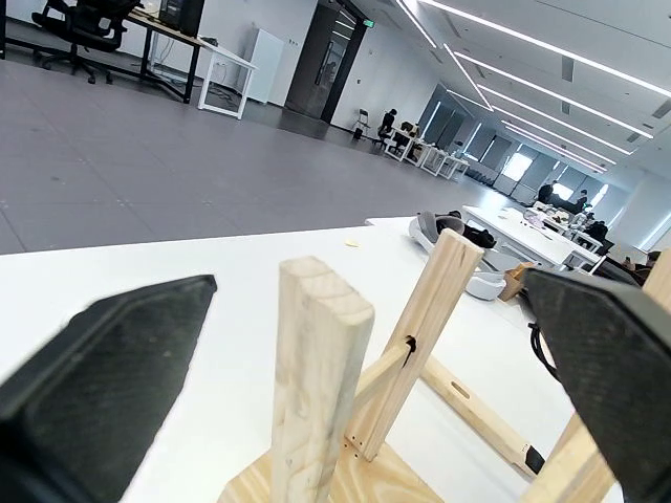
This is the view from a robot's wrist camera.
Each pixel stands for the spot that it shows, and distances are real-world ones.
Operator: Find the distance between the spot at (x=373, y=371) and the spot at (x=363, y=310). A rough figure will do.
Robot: about 144 millimeters
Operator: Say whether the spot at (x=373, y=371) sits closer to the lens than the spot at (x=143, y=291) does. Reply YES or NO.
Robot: NO
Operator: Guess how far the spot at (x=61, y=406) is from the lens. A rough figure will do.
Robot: about 48 millimeters
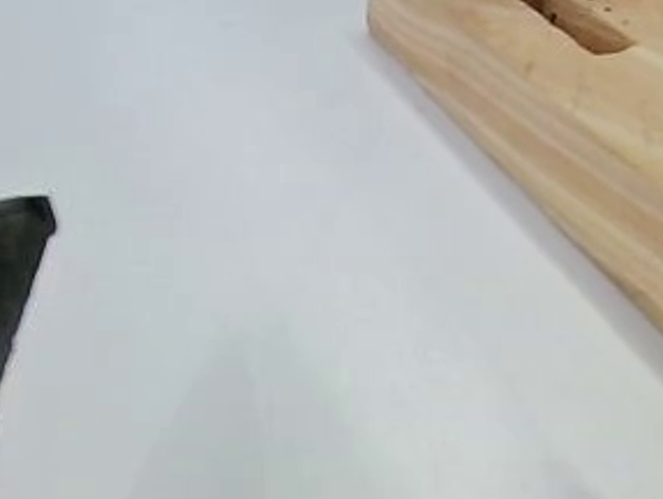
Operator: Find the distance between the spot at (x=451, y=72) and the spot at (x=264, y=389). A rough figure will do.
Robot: about 102 millimeters
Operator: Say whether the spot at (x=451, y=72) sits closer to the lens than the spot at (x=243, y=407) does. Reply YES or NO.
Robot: NO
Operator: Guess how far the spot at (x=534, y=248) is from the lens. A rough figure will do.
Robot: about 165 millimeters
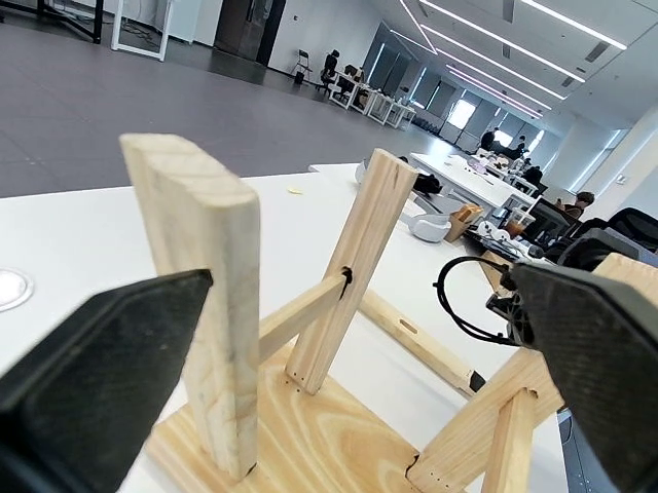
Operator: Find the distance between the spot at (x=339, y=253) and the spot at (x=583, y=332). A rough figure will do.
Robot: about 185 millimeters
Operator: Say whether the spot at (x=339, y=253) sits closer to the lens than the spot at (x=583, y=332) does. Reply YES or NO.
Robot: NO
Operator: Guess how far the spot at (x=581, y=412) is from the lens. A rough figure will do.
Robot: about 71 millimeters
